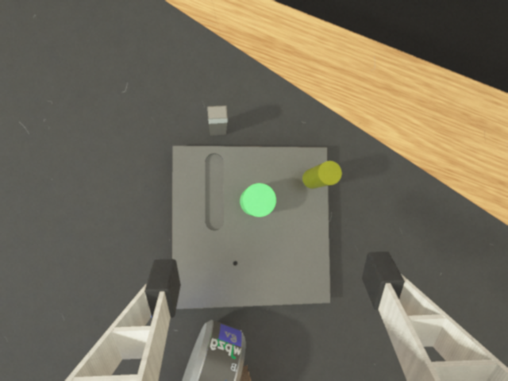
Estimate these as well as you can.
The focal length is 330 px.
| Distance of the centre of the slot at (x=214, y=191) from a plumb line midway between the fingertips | 2 inches |
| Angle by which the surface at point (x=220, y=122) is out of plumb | 0 deg |
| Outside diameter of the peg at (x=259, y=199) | 1 inch |
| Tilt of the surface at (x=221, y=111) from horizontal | 1 deg |
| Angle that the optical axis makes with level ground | 83 deg |
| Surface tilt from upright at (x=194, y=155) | 90 deg |
